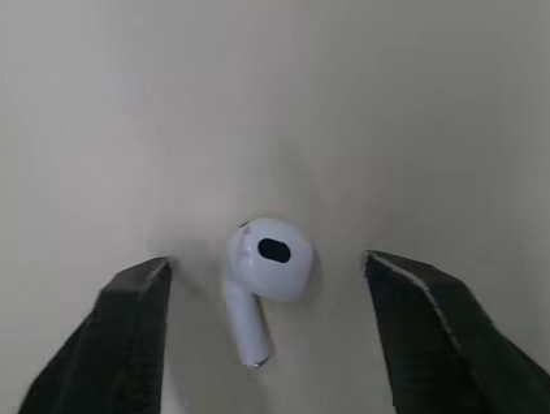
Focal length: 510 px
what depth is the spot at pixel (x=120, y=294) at That's 84 mm.
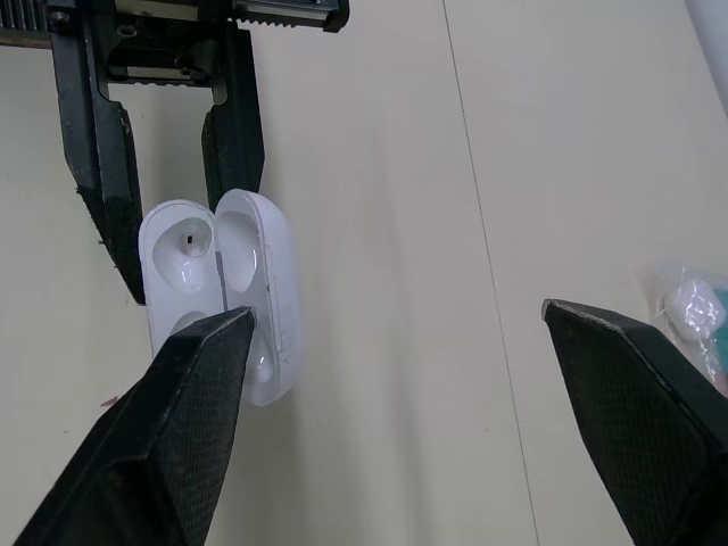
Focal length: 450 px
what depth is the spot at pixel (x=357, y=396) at That's 239 mm.
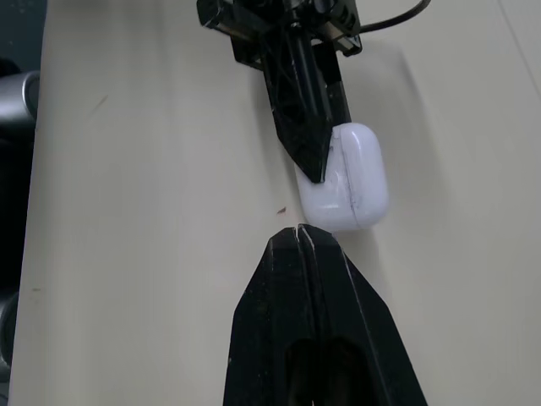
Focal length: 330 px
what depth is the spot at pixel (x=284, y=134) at That's 161 mm.
